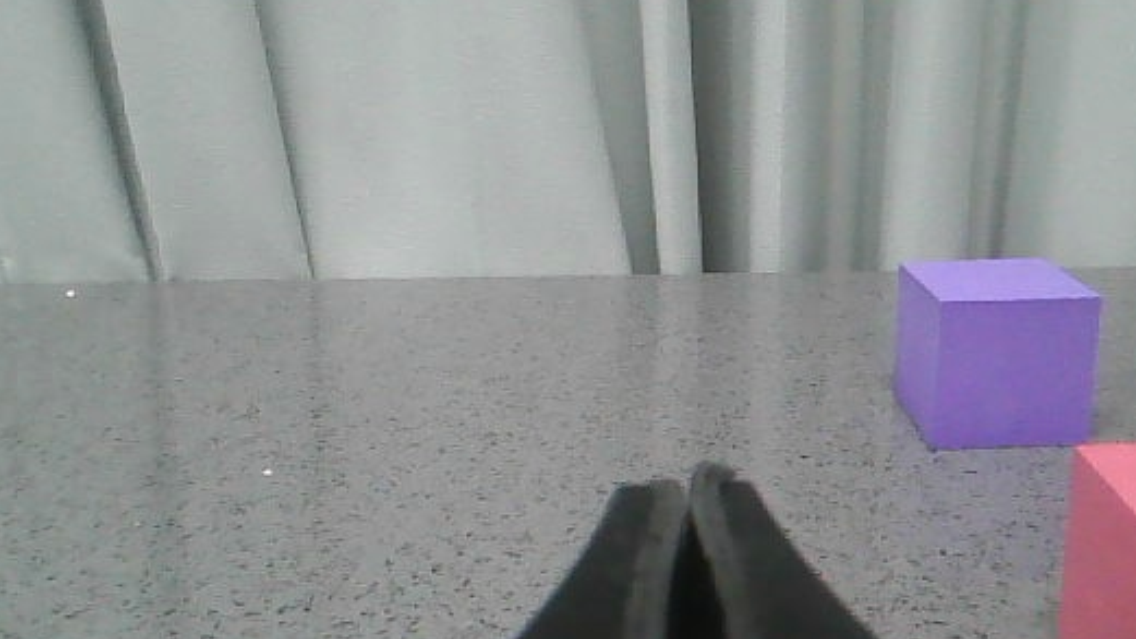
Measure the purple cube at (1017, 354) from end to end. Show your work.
Actual size ≈ 8.0 cm
Opposite edges: (897, 354), (1095, 354)
Size in the image = 1095 - 897 = 198 px
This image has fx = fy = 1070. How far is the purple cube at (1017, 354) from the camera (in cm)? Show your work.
Distance from the camera = focal length · actual size / size in the image = 1070 · 8.0 / 198 = 43.2 cm
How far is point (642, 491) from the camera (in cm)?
11.4
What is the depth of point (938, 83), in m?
0.646
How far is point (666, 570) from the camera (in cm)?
9.7
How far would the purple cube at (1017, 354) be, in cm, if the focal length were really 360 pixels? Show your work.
Distance from the camera = focal length · actual size / size in the image = 360 · 8.0 / 198 = 14.5 cm
